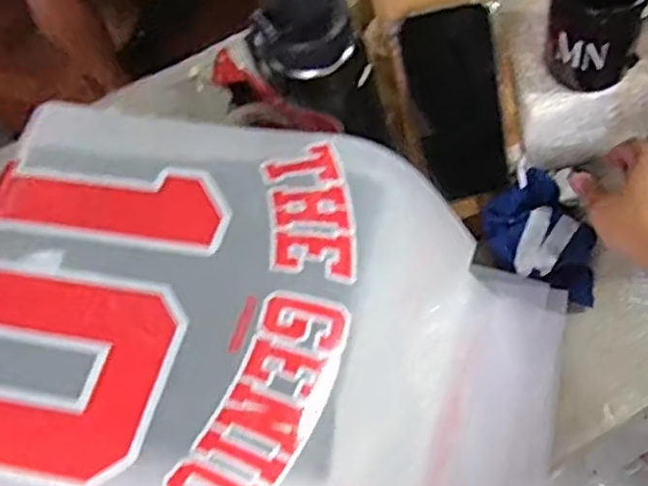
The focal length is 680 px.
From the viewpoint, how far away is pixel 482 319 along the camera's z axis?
0.578 metres

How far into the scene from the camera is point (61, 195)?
20.37 inches

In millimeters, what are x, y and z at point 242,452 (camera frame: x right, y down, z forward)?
(-43, 118, 378)

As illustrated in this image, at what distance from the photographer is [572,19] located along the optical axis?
563 millimetres

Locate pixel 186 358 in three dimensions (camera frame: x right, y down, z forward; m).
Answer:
(-0.077, 0.071, 0.417)

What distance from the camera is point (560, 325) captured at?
23.27 inches

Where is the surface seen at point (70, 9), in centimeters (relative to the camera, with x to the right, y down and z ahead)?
(-46.5, -42.9, 154.4)

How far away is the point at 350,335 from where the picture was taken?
0.429 metres

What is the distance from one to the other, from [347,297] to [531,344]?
9.32 inches

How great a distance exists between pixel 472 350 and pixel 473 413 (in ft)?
0.178

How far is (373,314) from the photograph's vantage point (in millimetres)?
459

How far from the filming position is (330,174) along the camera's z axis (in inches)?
18.64

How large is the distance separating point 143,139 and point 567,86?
0.361m

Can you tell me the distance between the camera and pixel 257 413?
1.280 feet

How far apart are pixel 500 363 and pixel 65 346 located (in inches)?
13.35

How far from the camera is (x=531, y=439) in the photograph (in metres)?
0.581

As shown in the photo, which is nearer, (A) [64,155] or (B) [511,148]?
(A) [64,155]

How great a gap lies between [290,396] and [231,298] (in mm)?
75

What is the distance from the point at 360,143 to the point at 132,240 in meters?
0.162
